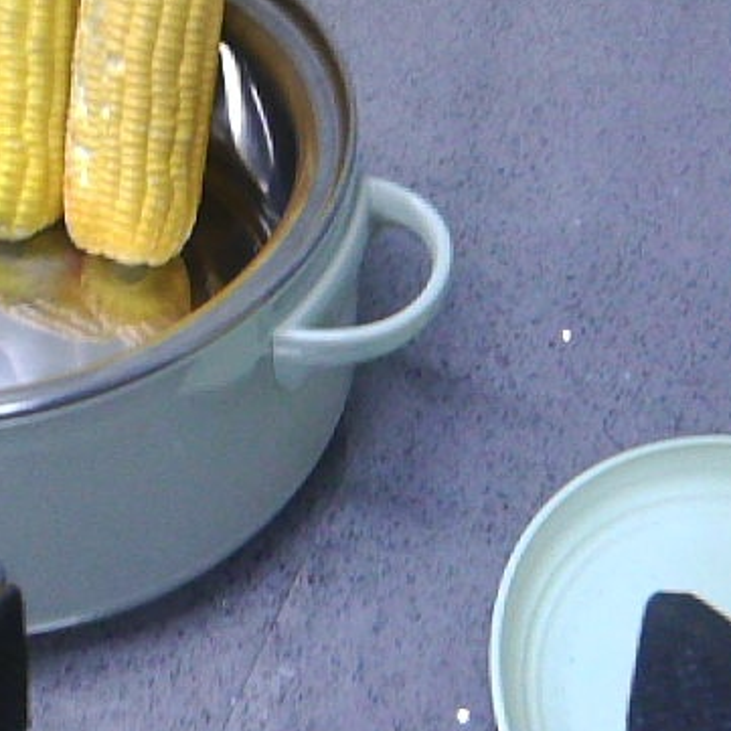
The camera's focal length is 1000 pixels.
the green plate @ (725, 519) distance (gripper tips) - 29.3 cm
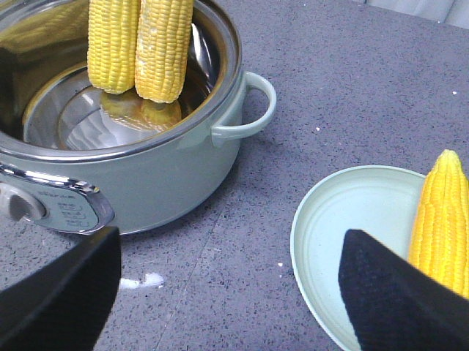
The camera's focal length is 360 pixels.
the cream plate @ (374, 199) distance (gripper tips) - 29.1 cm
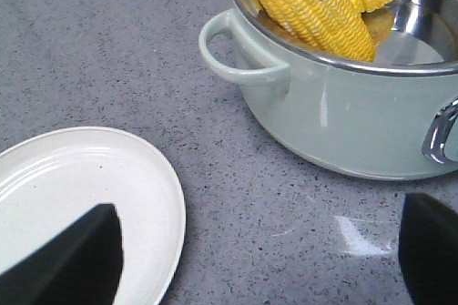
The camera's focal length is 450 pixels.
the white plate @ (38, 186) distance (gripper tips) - 31.5 cm
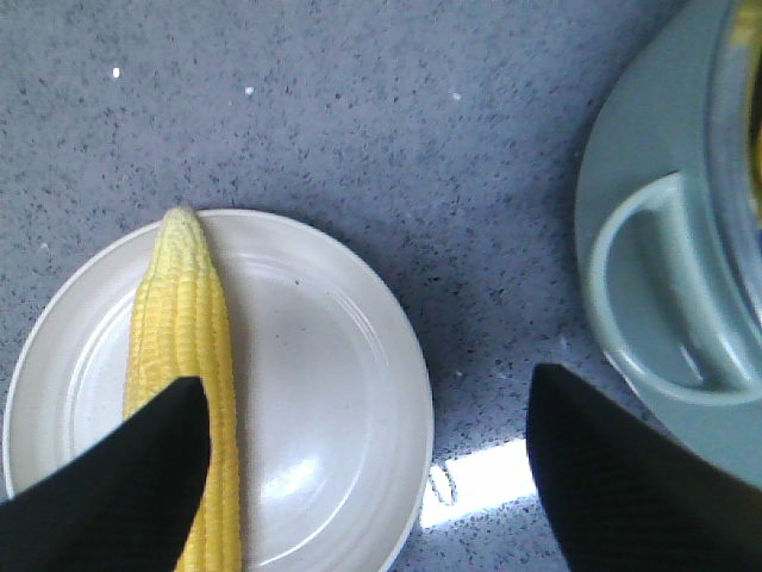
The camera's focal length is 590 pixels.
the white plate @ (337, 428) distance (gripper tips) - 17.6 cm
